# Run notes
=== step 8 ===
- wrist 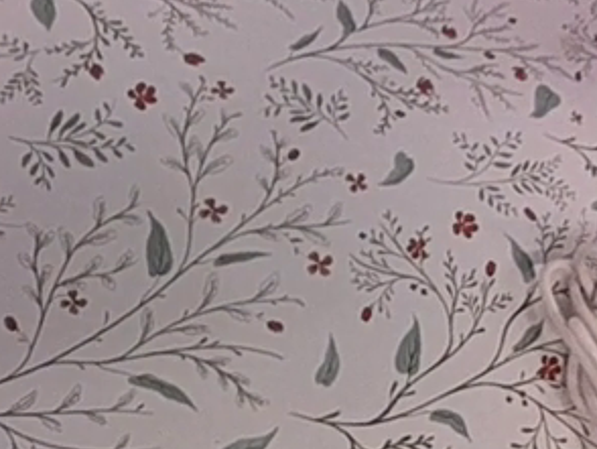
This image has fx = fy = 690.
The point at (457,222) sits 39.6 cm from the camera.
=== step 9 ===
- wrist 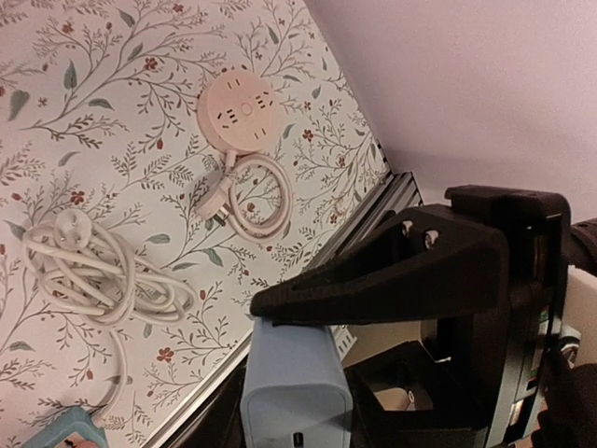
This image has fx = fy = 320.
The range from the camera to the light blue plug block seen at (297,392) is 6.9 cm.
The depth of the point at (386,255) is 12.0 cm.
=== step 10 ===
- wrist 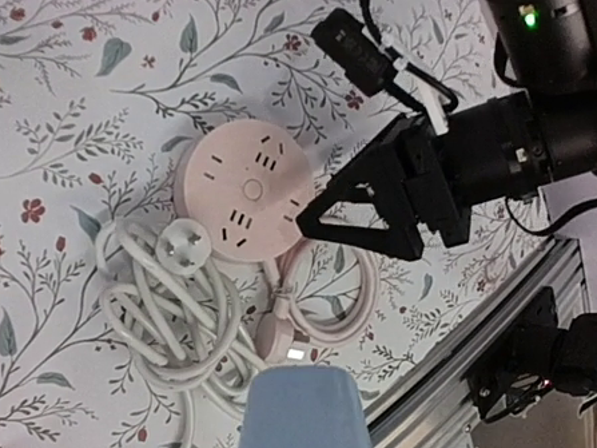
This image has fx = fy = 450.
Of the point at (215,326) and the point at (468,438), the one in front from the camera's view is the point at (215,326).
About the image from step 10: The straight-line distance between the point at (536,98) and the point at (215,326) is 23.7 cm.
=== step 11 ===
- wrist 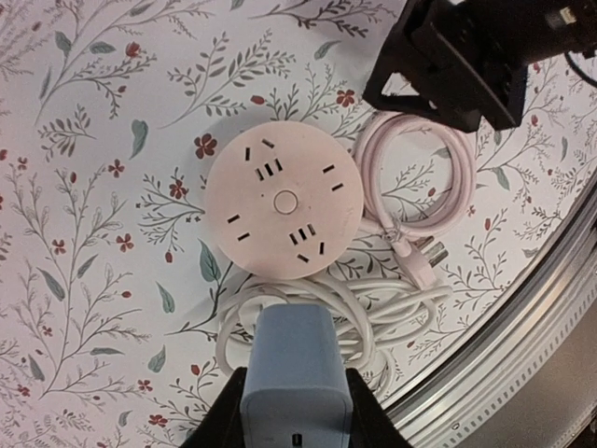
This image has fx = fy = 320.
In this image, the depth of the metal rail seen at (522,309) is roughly 27.9 cm.
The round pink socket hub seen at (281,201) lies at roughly 19.4 cm from the camera.
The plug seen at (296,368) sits 7.5 cm from the camera.
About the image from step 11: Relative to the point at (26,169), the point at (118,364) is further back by 4.0 cm.
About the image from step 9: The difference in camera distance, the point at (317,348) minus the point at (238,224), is -27.3 cm.
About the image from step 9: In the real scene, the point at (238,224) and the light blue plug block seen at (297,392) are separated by 29.9 cm, point to point.
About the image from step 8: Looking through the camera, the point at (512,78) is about 44.9 cm away.
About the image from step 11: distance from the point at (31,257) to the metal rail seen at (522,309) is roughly 48.2 cm
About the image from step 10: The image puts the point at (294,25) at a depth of 36.8 cm.
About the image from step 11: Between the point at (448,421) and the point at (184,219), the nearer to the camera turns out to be the point at (184,219).
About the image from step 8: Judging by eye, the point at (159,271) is 34.4 cm from the camera.
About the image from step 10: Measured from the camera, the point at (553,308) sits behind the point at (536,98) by 33.6 cm.
